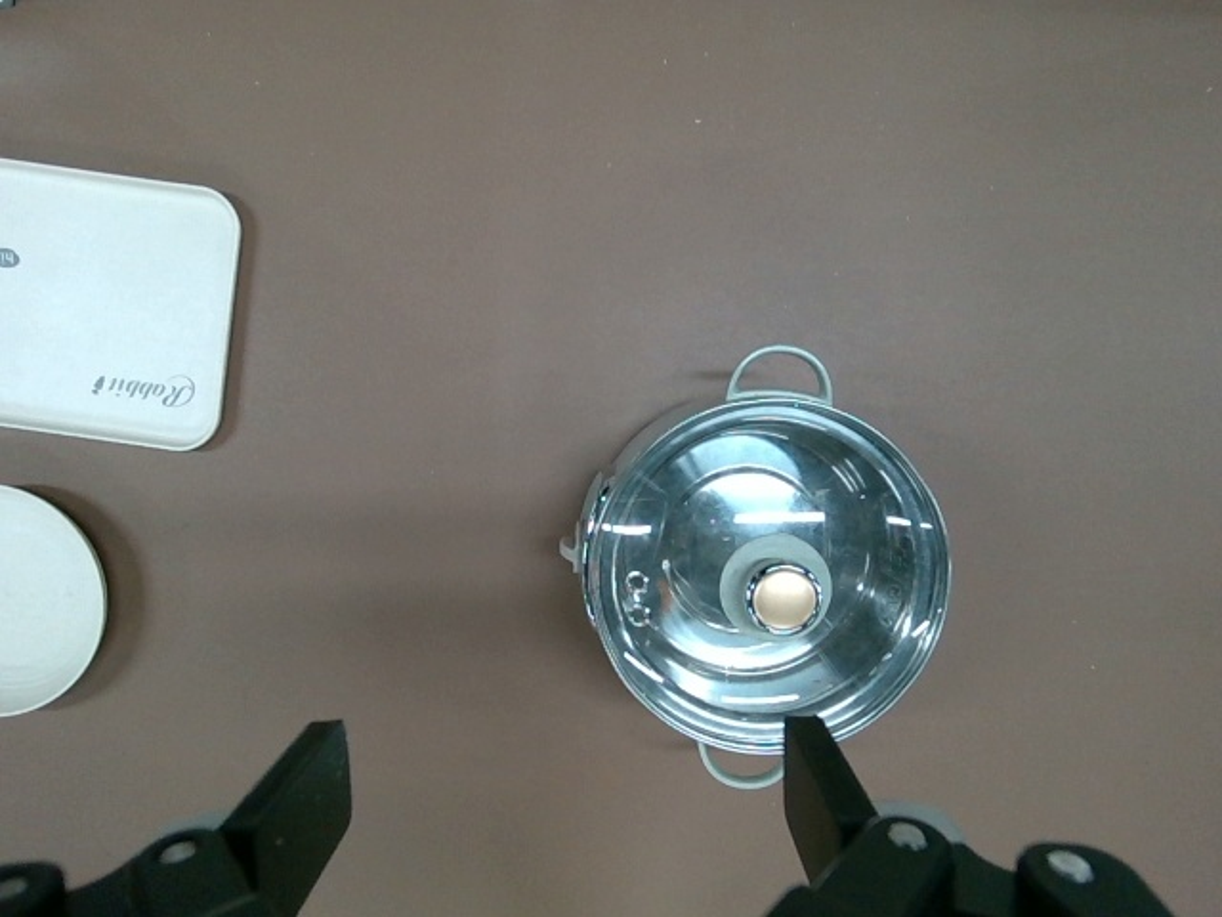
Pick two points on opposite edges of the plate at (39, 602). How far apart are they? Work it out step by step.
Real span ≈ 16.3 cm
Edges: (54, 507), (54, 700)
Span in the image = 700 − 507 = 193 px
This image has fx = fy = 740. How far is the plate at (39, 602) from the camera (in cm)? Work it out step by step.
Distance = focal length × real span / span in the image = 740 × 16.3 / 193 = 62.5 cm
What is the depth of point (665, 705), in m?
0.506
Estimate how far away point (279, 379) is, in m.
0.623
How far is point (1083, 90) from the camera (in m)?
0.595
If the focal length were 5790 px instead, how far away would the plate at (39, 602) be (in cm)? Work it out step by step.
Distance = focal length × real span / span in the image = 5790 × 16.3 / 193 = 489.0 cm
